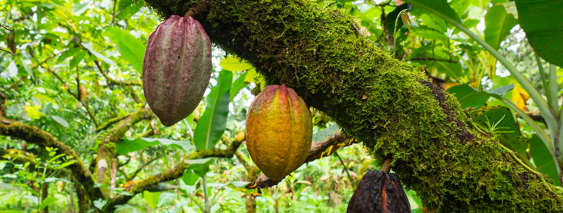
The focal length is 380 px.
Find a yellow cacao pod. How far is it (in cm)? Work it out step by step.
Position in the image: (279, 131)
Edges: (277, 85), (279, 179)
Size in the image = sqrt((279 - 277)^2 + (179 - 85)^2) = 94 px
Actual size: about 16.2 cm
Depth = focal length * actual size / size in the image = 380 * 16.2 / 94 = 65.5 cm
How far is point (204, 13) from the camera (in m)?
0.69
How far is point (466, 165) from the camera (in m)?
0.60
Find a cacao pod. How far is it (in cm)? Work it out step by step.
Position in the image: (176, 68)
Edges: (168, 125), (183, 17)
Size in the image = sqrt((183 - 168)^2 + (125 - 17)^2) = 109 px
Actual size: about 18.9 cm
Depth = focal length * actual size / size in the image = 380 * 18.9 / 109 = 65.9 cm
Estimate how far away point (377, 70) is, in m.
0.66
